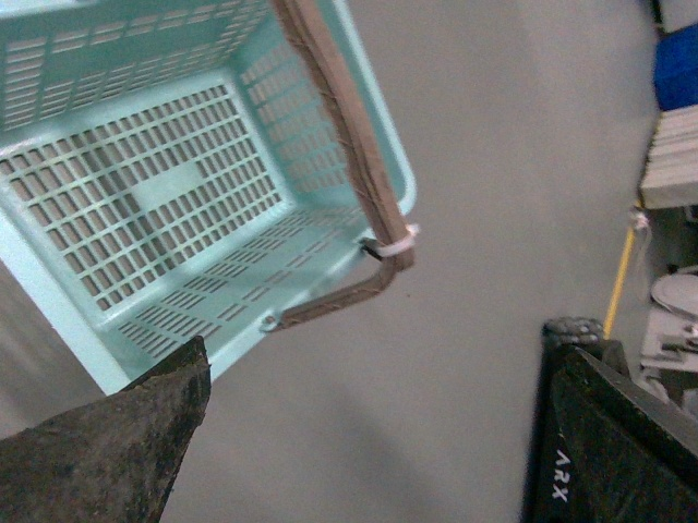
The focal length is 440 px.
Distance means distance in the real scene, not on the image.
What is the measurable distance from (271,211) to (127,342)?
0.259 m

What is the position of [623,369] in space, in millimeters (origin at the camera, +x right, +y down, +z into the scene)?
(740, 277, 1163)

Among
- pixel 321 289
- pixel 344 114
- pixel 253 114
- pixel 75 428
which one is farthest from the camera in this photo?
pixel 253 114

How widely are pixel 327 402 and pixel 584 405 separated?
58.8cm

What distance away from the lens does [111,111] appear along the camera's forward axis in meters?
0.462

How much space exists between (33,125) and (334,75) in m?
0.327

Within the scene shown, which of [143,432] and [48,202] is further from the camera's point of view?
[48,202]

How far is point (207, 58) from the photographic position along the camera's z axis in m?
0.493

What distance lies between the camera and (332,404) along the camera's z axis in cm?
65.2

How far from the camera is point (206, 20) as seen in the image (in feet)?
1.328

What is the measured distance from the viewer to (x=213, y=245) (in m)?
0.539

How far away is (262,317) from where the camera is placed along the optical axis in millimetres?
374

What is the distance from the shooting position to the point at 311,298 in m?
0.398

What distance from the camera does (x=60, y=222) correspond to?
43.2 centimetres

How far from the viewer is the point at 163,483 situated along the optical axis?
8.1cm

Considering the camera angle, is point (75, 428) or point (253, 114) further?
point (253, 114)

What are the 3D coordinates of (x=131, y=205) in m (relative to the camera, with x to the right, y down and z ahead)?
(-0.240, -0.068, 0.477)

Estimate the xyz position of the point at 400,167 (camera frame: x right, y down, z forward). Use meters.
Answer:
(0.062, -0.119, 0.518)

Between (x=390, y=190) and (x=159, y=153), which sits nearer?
(x=390, y=190)

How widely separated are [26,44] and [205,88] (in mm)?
261

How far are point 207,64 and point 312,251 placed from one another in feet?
0.855

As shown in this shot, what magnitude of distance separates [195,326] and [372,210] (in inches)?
7.92

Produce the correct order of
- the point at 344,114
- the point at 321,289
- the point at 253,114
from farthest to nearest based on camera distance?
the point at 253,114 → the point at 321,289 → the point at 344,114
